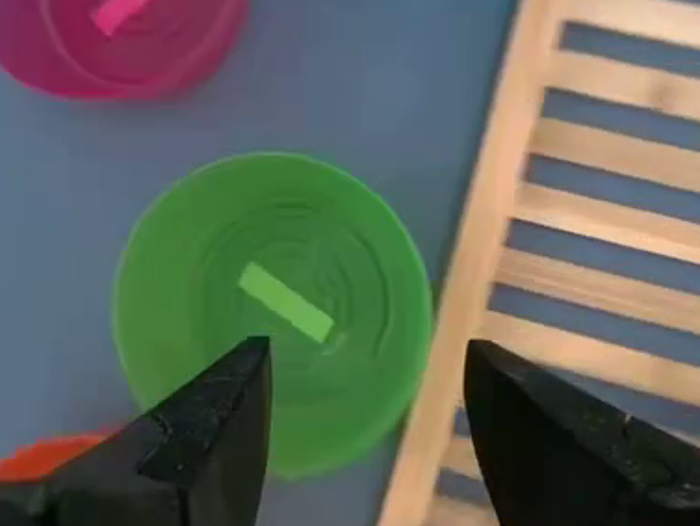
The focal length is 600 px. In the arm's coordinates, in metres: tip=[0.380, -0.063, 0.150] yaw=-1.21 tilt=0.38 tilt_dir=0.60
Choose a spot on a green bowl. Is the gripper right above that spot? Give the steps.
Green bowl: pixel (272, 251)
Where the gripper would land: (368, 310)
Offset right in the image ≈ -0.040 m
Offset up in the image ≈ 0.024 m
Image right, in the arm's axes = (cos(yaw), sin(yaw)) = (cos(-1.21), sin(-1.21)) = (0.353, -0.936)
Image up, in the arm's axes = (-sin(yaw), cos(yaw)) = (0.936, 0.353)
Move = offset right · image right + offset up · image up = -0.040 · (0.353, -0.936) + 0.024 · (0.936, 0.353) = (0.008, 0.046) m
New position = tip + move = (0.380, -0.063) + (0.008, 0.046) = (0.388, -0.017) m
Length of the move = √(0.008² + 0.046²) = 0.047 m
Lined up (within 0.02 m)? 0.047 ≥ 0.02, so no
